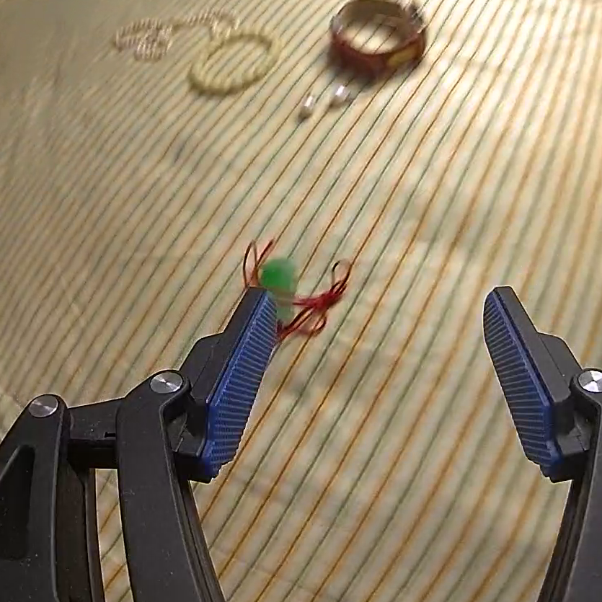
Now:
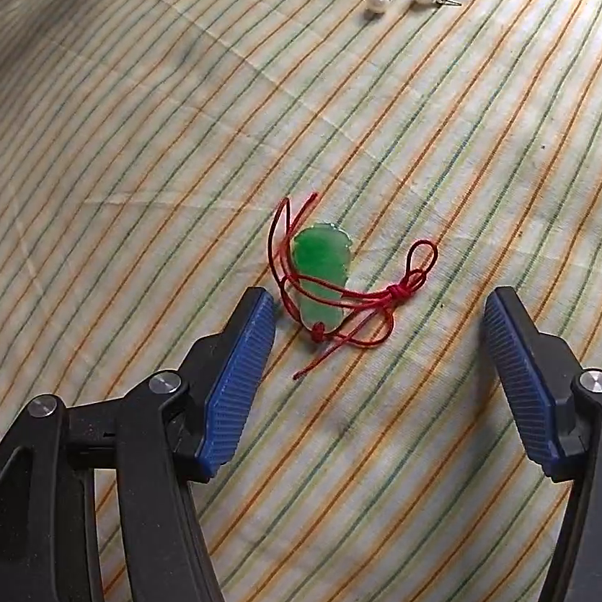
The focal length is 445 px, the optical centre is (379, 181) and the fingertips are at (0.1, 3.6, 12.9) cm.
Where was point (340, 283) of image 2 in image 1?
[291, 293]
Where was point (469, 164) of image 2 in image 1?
[372, 210]
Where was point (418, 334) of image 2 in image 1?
[344, 322]
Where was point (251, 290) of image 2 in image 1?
[250, 294]
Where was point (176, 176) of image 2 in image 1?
[180, 236]
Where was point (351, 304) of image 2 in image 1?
[299, 307]
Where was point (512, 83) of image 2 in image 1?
[402, 151]
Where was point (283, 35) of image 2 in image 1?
[244, 136]
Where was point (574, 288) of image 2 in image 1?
[452, 284]
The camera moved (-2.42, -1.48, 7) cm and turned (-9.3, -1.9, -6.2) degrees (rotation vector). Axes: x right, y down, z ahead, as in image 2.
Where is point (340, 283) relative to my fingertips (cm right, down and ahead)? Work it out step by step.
Match in image 1: (291, 293)
Lens distortion: small
Without the rotation = (291, 293) rotated by (9.3, 1.9, 6.2) degrees = (301, 209)
Disparity in y = 209 - 283 = -74 px
Pixels from centre = 209 - 181 = 28 px
Depth = (focal length * move down - pixels from centre * move ahead) / disparity = (445 * (-1.48) - 28 * 7) / (-74) = (-658.6 - 196) / (-74) = -854.6 / (-74) = 11.5 cm
Right of the camera = (x - centre x) * depth / focal length = (340 - 379) * 11.5 / 445 = -1.0 cm
Down from the camera = (y - centre y) * depth / focal length = (283 - 181) * 11.5 / 445 = 2.6 cm
From the fingertips = (right, down, depth) - fingertips = (-1.0, 2.6, 11.5) - (0.1, 3.6, 12.9) = (-1.1, -1.0, -1.4) cm
If I closed now, would that point be between the fingertips? maybe
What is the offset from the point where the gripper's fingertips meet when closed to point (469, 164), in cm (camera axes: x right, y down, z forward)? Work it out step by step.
Match in image 1: (372, 210)
Lens distortion: small
Without the rotation = (372, 210) rotated by (9.3, 1.9, 6.2) degrees = (388, 138)
Disparity in x = 388 - 469 = -81 px
Pixels from centre = 388 - 379 = 9 px
Depth = (focal length * move right - pixels from centre * move ahead) / disparity = (445 * (-2.42) - 9 * 7) / (-81) = (-1076.9 - 63) / (-81) = -1139.9 / (-81) = 14.1 cm
Right of the camera = (x - centre x) * depth / focal length = (469 - 379) * 14.1 / 445 = 2.9 cm
Down from the camera = (y - centre y) * depth / focal length = (164 - 181) * 14.1 / 445 = -0.5 cm
From the fingertips = (right, down, depth) - fingertips = (2.9, -0.5, 14.1) - (0.1, 3.6, 12.9) = (2.8, -4.1, 1.2) cm
If I closed now, would that point be between the fingertips? no
